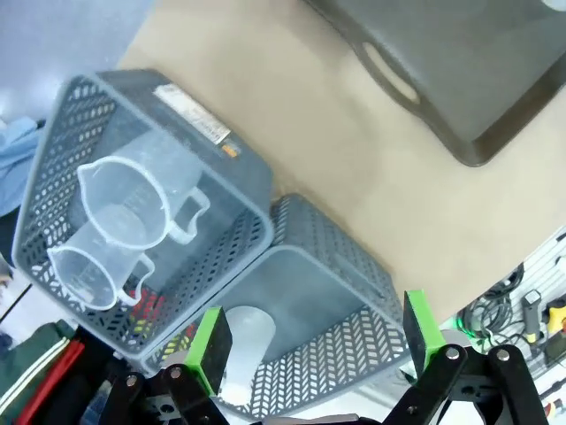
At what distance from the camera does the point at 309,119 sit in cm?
33.6

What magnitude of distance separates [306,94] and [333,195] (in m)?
0.124

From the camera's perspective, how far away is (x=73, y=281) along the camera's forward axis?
343 mm

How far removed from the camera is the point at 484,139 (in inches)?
12.31

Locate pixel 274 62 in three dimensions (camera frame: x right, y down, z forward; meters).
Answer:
(-0.011, -0.161, 0.307)

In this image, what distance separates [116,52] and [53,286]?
48.11 inches

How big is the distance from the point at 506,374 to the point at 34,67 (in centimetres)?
193.3

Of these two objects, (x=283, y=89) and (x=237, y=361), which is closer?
(x=283, y=89)

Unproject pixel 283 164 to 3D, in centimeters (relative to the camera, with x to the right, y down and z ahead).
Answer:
(-0.2, -6.1, 36.5)

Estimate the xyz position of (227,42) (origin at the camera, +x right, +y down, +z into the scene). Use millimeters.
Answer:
(-60, -184, 298)

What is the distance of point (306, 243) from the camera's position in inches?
11.37

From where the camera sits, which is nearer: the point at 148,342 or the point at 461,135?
the point at 461,135

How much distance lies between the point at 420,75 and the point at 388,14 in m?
0.073

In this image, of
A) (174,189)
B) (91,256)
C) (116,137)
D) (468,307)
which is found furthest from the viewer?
(468,307)

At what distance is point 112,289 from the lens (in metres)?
0.356

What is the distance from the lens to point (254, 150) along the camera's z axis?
35.7cm

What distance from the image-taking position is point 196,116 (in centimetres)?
29.8

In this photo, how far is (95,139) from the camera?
1.111 feet

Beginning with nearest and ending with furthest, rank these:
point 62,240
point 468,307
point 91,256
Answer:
point 91,256 → point 62,240 → point 468,307

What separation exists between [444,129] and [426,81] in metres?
0.056

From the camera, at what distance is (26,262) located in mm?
329

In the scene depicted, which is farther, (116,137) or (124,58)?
(116,137)

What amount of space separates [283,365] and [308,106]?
40.8 cm
